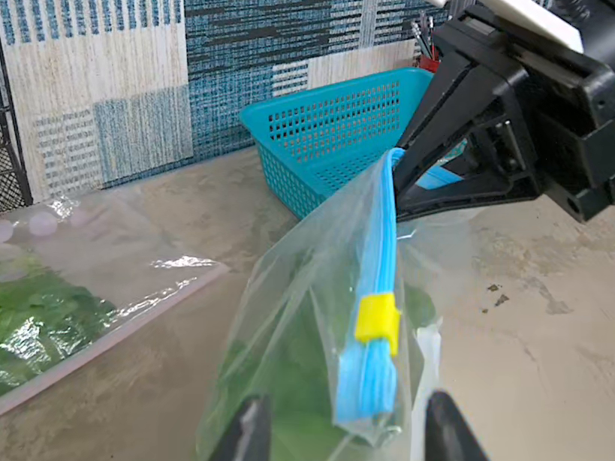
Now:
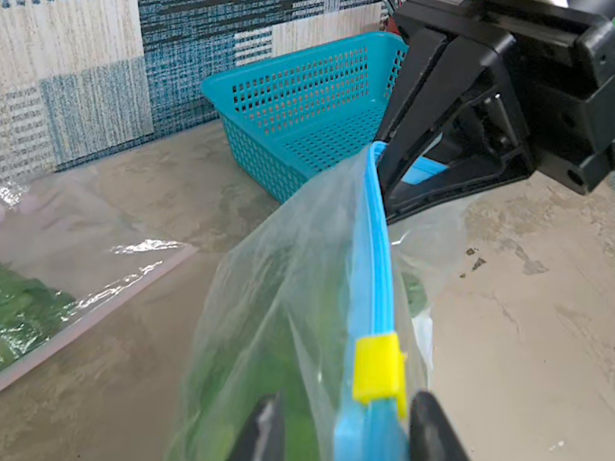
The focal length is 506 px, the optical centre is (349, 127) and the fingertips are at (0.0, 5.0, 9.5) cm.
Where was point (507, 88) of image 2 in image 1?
[517, 116]
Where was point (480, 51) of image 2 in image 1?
[495, 81]
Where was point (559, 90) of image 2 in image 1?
[562, 125]
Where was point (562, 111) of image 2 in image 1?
[565, 145]
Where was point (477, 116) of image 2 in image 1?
[490, 138]
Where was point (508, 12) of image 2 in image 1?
[529, 48]
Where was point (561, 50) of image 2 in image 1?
[567, 90]
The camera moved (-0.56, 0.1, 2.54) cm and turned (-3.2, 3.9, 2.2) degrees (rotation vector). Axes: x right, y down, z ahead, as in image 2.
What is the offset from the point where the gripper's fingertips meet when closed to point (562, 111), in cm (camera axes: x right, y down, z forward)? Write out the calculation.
Same point in image 1: (565, 145)
Lens distortion: small
Corrected for the turn = (565, 145) rotated by (3.2, -3.9, -2.2) degrees = (525, 109)
Shift in x = 525 − 562 = -37 px
Pixels from centre = 525 − 349 = 176 px
Depth = (focal length × move right − pixels from centre × move ahead) ÷ shift = (506 × (-0.56) − 176 × 2.54) ÷ (-37) = (-283.36 − 447.04) ÷ (-37) = -730.4 ÷ (-37) = 19.7 cm
Right of the camera = (x − centre x) × depth ÷ focal length = (562 − 349) × 19.7 ÷ 506 = 8.3 cm
Down from the camera = (y − centre y) × depth ÷ focal length = (111 − 127) × 19.7 ÷ 506 = -0.6 cm
Offset = (right, down, depth) − fingertips = (8.3, -0.6, 19.7) − (0.0, 5.0, 9.5) = (8.3, -5.6, 10.2) cm
Between the fingers? no
